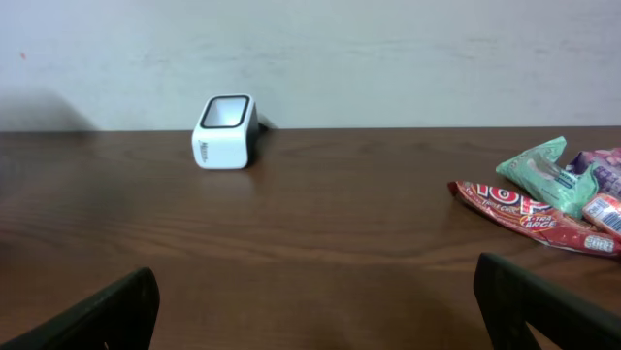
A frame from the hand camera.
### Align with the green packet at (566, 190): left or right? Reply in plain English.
To reach the green packet at (566, 190), the hand has to go right.

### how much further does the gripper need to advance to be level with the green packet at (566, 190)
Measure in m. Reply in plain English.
The green packet at (566, 190) lies ahead of the gripper tips, along the gripper axis, by 0.238 m.

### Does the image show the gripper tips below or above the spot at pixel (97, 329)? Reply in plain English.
The gripper tips appear above the spot at pixel (97, 329) in the image.

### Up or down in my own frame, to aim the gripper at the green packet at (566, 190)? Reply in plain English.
For pointing at the green packet at (566, 190), the required vertical shift in the end effector's frame is down.

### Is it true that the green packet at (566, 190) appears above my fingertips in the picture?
Yes.

